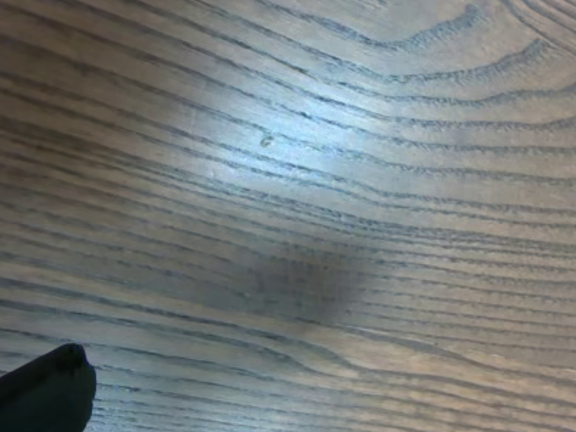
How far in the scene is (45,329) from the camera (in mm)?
147

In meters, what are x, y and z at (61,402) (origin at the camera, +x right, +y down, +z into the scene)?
(-0.041, 0.034, 0.089)

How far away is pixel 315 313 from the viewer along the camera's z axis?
0.164m

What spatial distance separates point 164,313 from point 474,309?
115 mm

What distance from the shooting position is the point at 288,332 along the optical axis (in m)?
0.163

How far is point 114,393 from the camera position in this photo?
0.508 feet

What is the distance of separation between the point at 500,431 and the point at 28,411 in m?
0.185

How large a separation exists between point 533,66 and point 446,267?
81 millimetres

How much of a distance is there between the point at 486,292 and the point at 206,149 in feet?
0.388

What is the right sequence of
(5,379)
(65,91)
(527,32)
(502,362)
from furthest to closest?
1. (502,362)
2. (527,32)
3. (65,91)
4. (5,379)

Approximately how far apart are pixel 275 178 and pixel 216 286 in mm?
40

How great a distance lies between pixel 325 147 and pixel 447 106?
0.046 m

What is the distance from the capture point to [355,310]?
16.7 centimetres

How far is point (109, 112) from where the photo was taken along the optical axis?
13.8 centimetres

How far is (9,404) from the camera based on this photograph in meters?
0.075

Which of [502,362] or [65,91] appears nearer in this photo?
[65,91]

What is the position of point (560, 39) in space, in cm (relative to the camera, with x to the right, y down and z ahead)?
(10.1, -6.5, 16.2)

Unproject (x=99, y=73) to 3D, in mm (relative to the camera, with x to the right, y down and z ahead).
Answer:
(-53, -40, 136)

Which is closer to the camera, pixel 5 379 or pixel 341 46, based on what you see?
pixel 5 379

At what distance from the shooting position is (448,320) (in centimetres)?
17.6

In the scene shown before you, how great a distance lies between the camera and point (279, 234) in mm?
156

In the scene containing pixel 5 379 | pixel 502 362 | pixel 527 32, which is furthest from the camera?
pixel 502 362

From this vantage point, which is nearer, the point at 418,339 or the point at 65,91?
the point at 65,91
